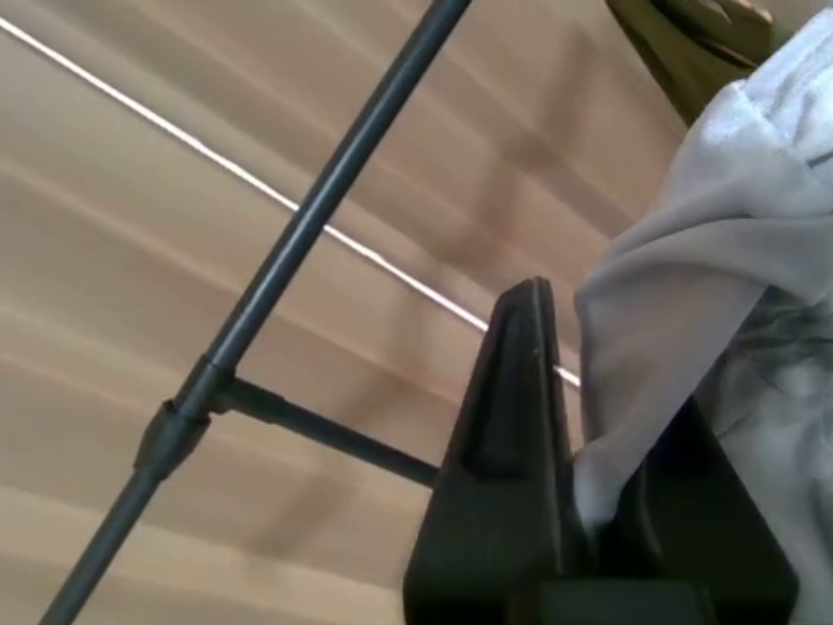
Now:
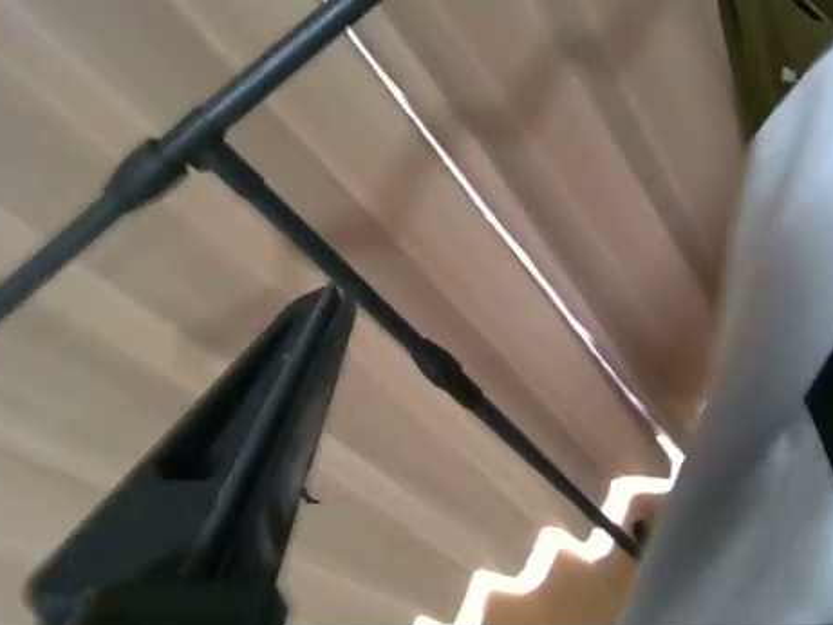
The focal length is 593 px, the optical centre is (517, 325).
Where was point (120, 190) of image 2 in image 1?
[149, 462]
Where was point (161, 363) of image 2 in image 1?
[231, 589]
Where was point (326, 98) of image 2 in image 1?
[311, 284]
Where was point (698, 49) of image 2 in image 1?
[634, 112]
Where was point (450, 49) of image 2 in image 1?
[410, 198]
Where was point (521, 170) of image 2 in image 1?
[512, 280]
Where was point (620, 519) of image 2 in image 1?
hidden
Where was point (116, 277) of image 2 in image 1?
[165, 523]
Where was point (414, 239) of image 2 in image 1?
[434, 379]
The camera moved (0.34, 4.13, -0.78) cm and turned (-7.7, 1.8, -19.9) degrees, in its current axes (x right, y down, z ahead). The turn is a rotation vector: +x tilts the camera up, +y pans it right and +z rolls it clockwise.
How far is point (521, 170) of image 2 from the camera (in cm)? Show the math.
Same point in image 1: (512, 280)
Lens distortion: small
With the camera's turn undone = (512, 280) rotated by (7.7, -1.8, 19.9) degrees = (523, 198)
Disparity in y = 198 - 170 = 28 px
Pixels from centre = 198 - 325 = -127 px
Depth = (focal length × move down - pixels from centre × move ahead) / disparity = (593 × 4.13 - (-127) × (-0.78)) / 28 = (2449.09 - 99.06) / 28 = 2350.03 / 28 = 83.9 cm
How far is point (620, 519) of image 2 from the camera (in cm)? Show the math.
Same point in image 1: hidden, so can't triangulate
Estimated depth ≈ 130.5 cm
